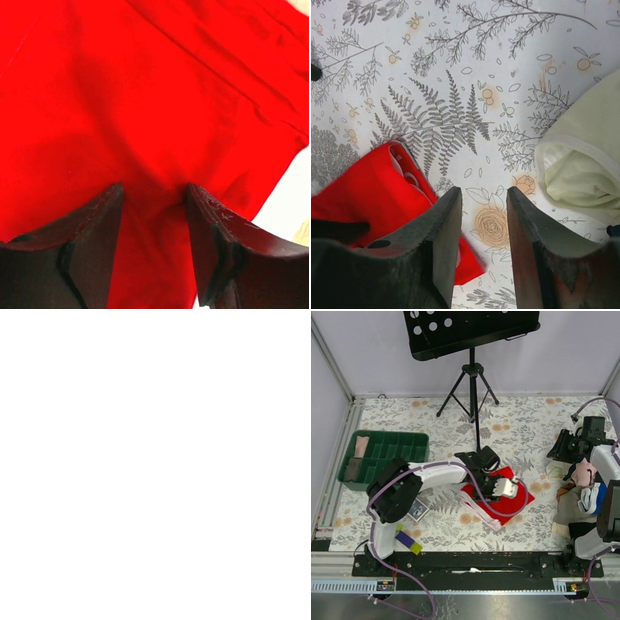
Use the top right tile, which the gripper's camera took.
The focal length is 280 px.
> The point at <363, 239>: how much farther than the point at <557, 238>? Use centimetres.
27
> how much behind the point at <517, 208> is the underwear near <370, 194>
Use centimetres.
21
> the depth at the point at <345, 205>? Use centimetres.
35
> Depth to the point at <410, 190>, please. Use centimetres.
28
